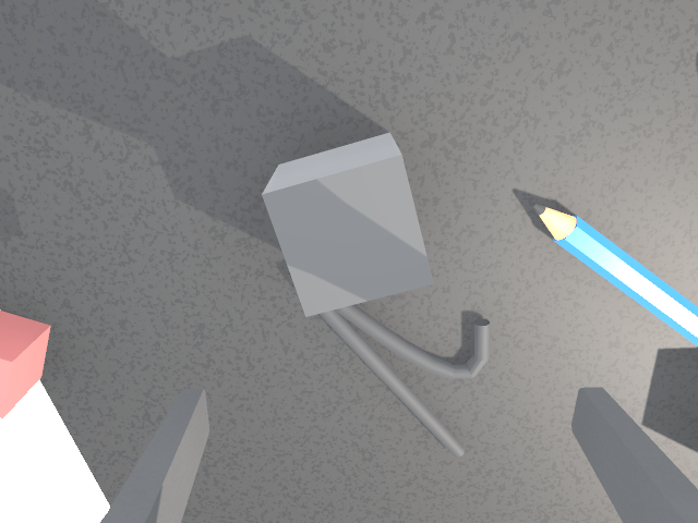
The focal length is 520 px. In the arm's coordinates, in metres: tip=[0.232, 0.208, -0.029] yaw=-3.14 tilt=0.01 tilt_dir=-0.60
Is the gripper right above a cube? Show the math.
Cube: at (348, 224)
Spot straight below the gripper: (379, 311)
Gap right in the image ~ -0.011 m
Gap up in the image ~ 0.043 m
Image right, in the arm's axes = (cos(yaw), sin(yaw)) = (cos(-3.14), sin(-3.14)) = (-1.000, -0.002)
Image up, in the arm's axes = (-sin(yaw), cos(yaw)) = (0.002, -1.000)
Move = gap right * image right + gap up * image up = -0.011 * (-1.000, -0.002) + 0.043 * (0.002, -1.000) = (0.011, -0.043) m
Target = tip + move = (0.232, 0.208) + (0.011, -0.043) = (0.243, 0.165) m
Distance to move = sqrt(0.011**2 + (-0.043)**2) = 0.044 m
Lined up (within 0.02 m)? 0.044 >= 0.02, so no
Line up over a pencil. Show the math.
Pencil: at (622, 270)
Spot straight below the gripper: (379, 311)
Gap right in the image ~ 0.075 m
Gap up in the image ~ 0.020 m
Image right, in the arm's axes = (cos(yaw), sin(yaw)) = (cos(-3.14), sin(-3.14)) = (-1.000, -0.002)
Image up, in the arm's axes = (-sin(yaw), cos(yaw)) = (0.002, -1.000)
Move = gap right * image right + gap up * image up = 0.075 * (-1.000, -0.002) + 0.020 * (0.002, -1.000) = (-0.075, -0.020) m
Target = tip + move = (0.232, 0.208) + (-0.075, -0.020) = (0.157, 0.188) m
Distance to move = sqrt((-0.075)**2 + (-0.020)**2) = 0.078 m
Lined up before the move (within 0.02 m)? 0.078 >= 0.02, so no
